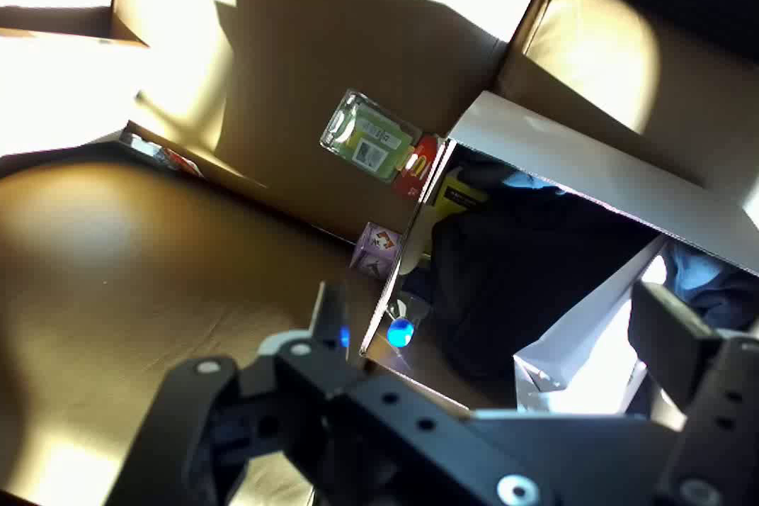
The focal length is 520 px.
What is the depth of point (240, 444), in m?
0.112
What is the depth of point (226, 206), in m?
0.846
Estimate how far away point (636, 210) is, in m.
0.530
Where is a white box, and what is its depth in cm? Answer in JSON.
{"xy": [574, 149], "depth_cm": 64.9}
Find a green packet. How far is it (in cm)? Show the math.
Position in the image: (370, 135)
Edges: (332, 114), (406, 158)
Span in pixels = sqrt((406 - 332)^2 + (158 - 114)^2) = 86 px
True span ≈ 12.5 cm
Distance = focal length * true span / span in pixels = 520 * 12.5 / 86 = 75.6 cm
